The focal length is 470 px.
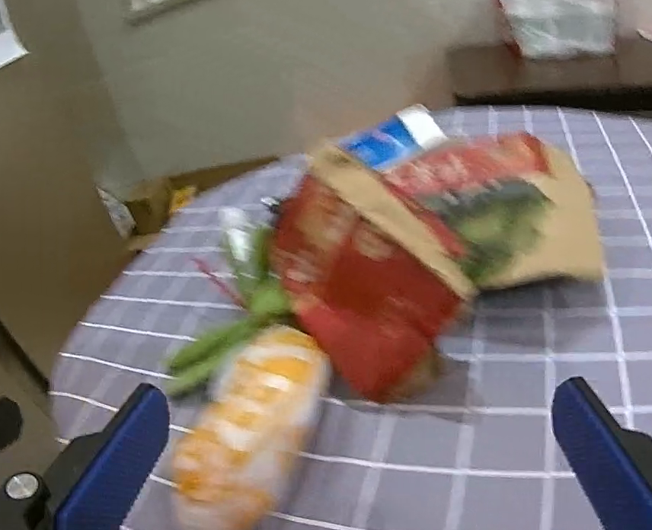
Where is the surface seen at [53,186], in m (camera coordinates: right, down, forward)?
(-0.607, -0.169, 0.904)

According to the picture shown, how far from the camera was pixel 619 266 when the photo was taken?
0.25m

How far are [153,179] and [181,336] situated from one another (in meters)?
1.17

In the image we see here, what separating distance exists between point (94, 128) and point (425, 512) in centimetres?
154.9

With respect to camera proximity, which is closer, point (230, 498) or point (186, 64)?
point (230, 498)

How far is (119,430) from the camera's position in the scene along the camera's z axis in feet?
0.29

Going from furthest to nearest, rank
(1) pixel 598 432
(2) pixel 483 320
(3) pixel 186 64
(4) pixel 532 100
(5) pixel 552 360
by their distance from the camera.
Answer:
(3) pixel 186 64
(4) pixel 532 100
(2) pixel 483 320
(5) pixel 552 360
(1) pixel 598 432

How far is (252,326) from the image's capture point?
27.0cm

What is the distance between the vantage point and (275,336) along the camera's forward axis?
0.24 m

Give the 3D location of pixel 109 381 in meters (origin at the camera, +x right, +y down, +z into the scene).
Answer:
(-0.147, 0.079, 0.287)

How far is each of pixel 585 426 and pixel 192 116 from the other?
4.553ft

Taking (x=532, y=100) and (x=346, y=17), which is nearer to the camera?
(x=532, y=100)

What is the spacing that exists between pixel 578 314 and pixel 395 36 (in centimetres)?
103.0

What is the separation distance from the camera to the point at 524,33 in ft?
2.68

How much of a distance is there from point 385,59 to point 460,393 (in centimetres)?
107.4

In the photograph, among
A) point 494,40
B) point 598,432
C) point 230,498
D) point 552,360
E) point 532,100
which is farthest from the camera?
point 494,40

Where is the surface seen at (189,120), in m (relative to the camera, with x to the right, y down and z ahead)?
(-0.414, -0.428, 1.319)

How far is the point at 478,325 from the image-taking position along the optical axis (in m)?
0.25

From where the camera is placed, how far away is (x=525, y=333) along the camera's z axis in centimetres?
23.6

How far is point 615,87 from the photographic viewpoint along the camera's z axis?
0.65 metres

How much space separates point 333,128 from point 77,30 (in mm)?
873

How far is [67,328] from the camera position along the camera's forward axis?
2.980ft

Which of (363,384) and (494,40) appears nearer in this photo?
(363,384)
